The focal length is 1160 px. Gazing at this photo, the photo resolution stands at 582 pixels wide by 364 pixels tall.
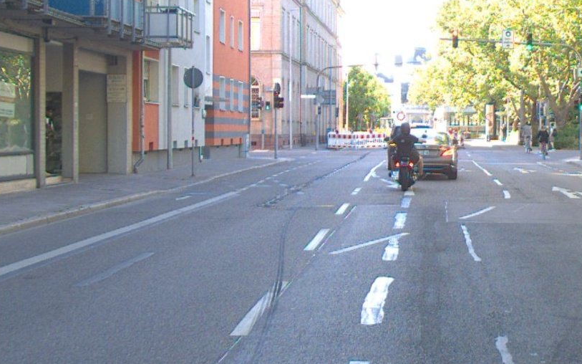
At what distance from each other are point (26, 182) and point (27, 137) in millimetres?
1274

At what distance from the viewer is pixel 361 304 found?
10232 millimetres

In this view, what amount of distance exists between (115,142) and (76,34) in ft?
21.5

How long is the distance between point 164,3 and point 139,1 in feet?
11.1

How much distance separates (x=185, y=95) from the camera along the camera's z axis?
42648 millimetres

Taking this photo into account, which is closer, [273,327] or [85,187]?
[273,327]

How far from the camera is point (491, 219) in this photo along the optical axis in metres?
19.0

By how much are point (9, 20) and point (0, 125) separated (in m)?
3.12

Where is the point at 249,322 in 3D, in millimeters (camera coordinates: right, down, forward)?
(-318, 1060, 9348)

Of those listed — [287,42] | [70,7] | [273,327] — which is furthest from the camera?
[287,42]

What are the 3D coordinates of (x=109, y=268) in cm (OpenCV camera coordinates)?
(-200, 91, 1337)

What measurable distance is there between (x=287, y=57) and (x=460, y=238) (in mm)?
62436

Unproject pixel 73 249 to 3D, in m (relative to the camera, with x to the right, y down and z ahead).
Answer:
(-2.82, 0.83, 15.74)

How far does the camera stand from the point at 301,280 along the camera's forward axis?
1199cm

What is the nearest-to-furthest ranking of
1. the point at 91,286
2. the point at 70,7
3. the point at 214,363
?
the point at 214,363
the point at 91,286
the point at 70,7

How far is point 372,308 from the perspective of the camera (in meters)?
9.94

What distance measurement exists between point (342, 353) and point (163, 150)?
106 feet

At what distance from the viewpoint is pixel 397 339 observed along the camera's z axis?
855cm

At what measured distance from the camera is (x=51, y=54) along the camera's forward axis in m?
30.1

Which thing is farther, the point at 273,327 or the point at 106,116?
the point at 106,116

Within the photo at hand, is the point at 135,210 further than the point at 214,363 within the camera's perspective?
Yes

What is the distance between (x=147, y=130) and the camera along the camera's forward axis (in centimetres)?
3681

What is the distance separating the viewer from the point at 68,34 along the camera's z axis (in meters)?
29.3
